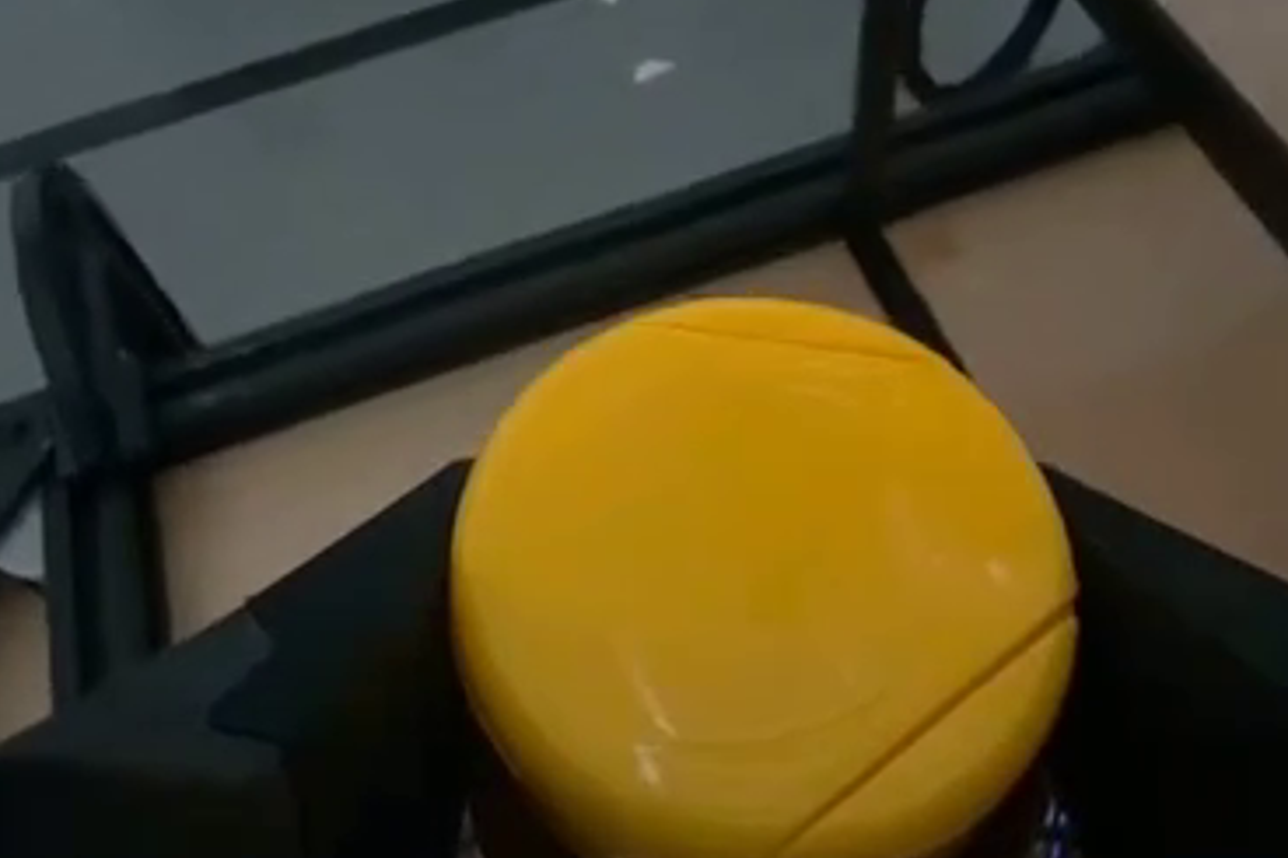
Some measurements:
| the yellow cap - width | 4 centimeters |
| the yellow cap distance to camera | 8 centimeters |
